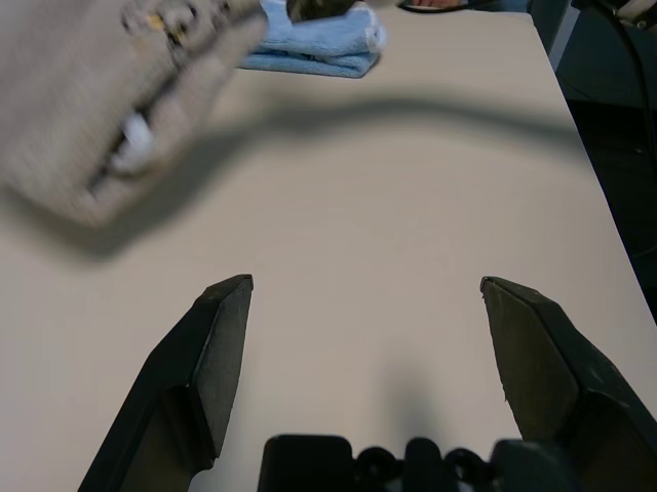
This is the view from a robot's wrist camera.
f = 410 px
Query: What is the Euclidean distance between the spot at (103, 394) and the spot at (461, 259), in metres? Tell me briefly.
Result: Best guess: 0.177 m.
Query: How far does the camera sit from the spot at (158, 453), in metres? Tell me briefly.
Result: It's about 0.068 m away.
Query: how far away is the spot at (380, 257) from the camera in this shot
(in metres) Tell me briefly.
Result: The camera is 0.214 m from the spot at (380, 257).
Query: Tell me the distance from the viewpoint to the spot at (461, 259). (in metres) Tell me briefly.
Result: Looks like 0.215 m.
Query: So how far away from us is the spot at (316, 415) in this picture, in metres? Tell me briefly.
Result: The spot at (316, 415) sits about 0.152 m away.
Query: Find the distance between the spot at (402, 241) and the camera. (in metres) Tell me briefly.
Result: Roughly 0.224 m.
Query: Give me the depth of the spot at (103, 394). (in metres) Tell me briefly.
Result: I'd estimate 0.153 m.
